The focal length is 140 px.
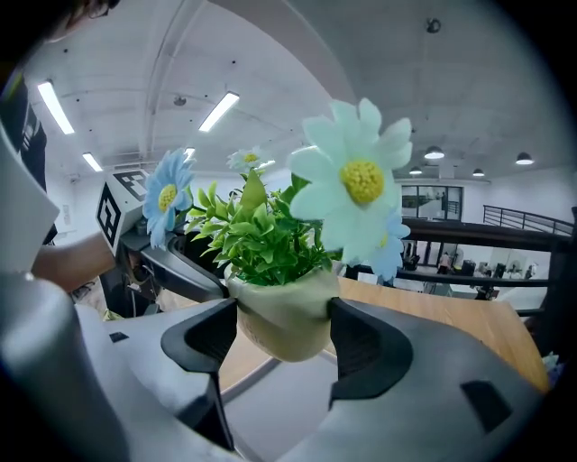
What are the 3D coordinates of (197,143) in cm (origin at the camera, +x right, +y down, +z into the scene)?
(-314.4, -318.4, 389.8)

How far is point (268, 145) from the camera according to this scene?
5.02 m

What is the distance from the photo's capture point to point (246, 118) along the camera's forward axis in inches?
123.56

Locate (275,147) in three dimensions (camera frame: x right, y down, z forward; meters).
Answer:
(-0.429, -3.550, 5.154)

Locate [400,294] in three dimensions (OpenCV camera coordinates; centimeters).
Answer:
(43.8, 23.6, 40.4)

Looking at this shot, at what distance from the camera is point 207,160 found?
16.103 ft

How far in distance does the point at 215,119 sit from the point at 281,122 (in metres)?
2.44

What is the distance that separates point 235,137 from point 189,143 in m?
1.64

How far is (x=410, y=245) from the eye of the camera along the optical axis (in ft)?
18.82

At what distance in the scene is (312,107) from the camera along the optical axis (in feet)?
9.36

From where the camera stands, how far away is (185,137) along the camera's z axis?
3258 mm

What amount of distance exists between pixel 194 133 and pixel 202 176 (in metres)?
1.98

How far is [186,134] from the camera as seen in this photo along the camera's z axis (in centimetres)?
313.4

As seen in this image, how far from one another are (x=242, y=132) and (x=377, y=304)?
5.30m

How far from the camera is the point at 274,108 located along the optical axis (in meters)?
2.85

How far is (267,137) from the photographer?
445.0 centimetres

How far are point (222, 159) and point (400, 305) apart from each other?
6.90m
